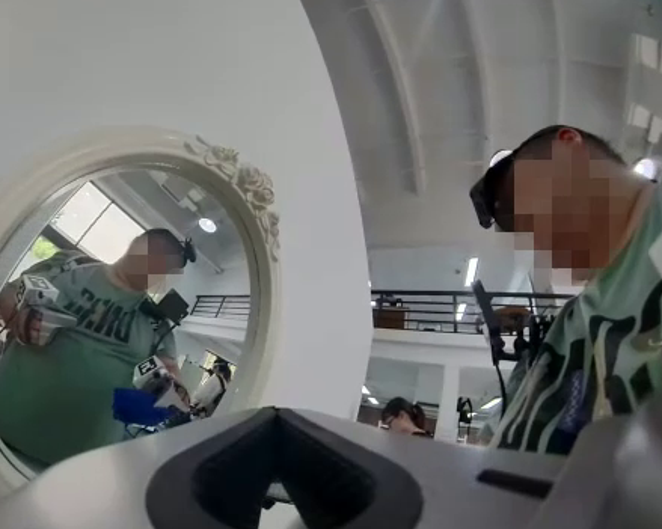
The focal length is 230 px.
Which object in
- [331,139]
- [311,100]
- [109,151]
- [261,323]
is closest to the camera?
[109,151]

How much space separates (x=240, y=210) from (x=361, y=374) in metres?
1.544

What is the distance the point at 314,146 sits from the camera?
916 mm

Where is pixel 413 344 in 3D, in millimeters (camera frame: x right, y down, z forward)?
(1521, 1379, 3940)

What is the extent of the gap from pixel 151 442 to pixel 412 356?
4.366 meters

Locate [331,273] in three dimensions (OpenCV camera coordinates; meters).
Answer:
(0.001, 0.037, 0.960)

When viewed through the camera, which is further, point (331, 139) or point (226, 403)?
point (331, 139)

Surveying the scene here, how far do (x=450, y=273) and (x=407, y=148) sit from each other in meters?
3.340

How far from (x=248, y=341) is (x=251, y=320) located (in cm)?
5.0

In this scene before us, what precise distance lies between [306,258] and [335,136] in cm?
89.9

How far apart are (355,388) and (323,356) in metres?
0.739

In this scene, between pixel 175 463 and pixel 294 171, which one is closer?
pixel 175 463

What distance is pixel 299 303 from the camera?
65.0 centimetres

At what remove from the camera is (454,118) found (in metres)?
4.179

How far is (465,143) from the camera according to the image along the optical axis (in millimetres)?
4431

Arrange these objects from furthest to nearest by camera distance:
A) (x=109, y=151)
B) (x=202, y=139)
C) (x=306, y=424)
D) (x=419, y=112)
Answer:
1. (x=419, y=112)
2. (x=202, y=139)
3. (x=109, y=151)
4. (x=306, y=424)

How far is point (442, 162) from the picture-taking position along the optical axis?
15.619 ft

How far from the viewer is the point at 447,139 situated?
445.7 centimetres

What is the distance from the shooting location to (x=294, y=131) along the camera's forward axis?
75.4 cm

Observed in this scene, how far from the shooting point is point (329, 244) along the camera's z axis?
0.972m

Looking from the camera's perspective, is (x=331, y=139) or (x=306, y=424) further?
(x=331, y=139)

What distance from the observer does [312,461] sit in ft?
0.229

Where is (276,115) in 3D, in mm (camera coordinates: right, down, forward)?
(-147, -471, 646)
